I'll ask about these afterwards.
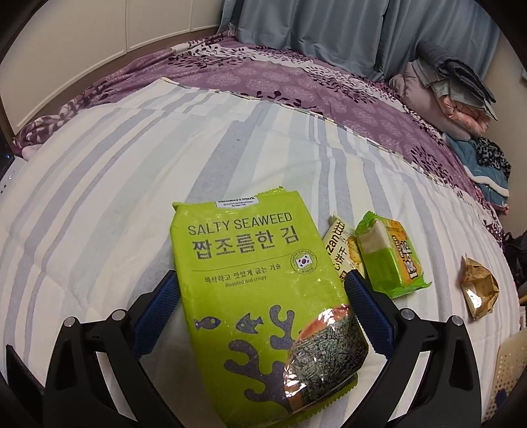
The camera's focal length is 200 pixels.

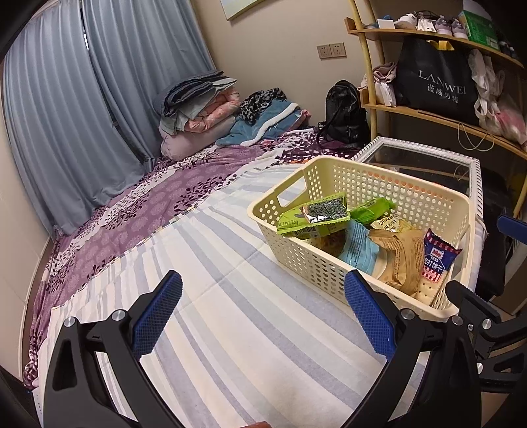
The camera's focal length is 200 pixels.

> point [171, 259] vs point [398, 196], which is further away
Point [171, 259] is deeper.
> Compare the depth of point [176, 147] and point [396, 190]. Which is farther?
It would be point [176, 147].
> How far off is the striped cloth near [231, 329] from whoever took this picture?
It's about 10.0 inches away.
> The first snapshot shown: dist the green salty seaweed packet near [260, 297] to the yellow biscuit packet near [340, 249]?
It's about 3.2 inches.
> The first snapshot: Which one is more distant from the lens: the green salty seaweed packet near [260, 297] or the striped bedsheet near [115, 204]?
The striped bedsheet lies farther out.
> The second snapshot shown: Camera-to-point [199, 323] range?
Its depth is about 10.7 inches.
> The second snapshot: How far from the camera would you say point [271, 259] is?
Approximately 13.2 inches.
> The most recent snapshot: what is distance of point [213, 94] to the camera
The depth is 45.6 inches.
